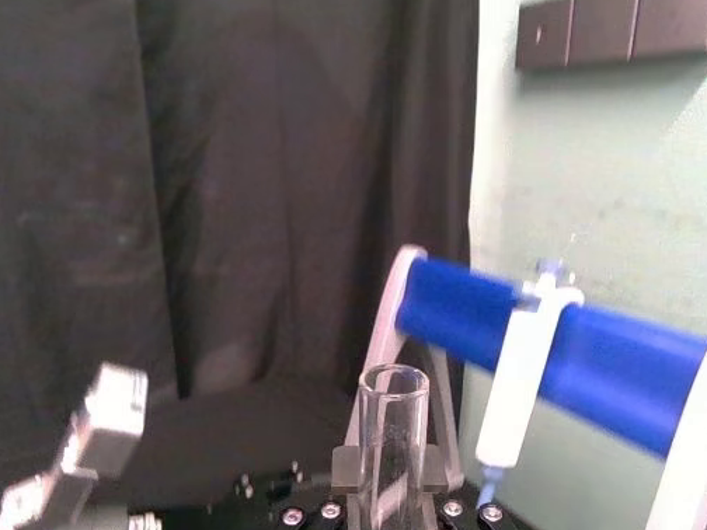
Query: Locate the open-rimmed test tube and estimate the distance from the camera (centimetres). Don't guess: give "unknown" if it isn't shown.
Result: column 394, row 438, 13.6 centimeters
Query: Depth estimate for the spot at column 683, row 86, please. Report lengths in centimetres.
Result: I'd say 66.1 centimeters.
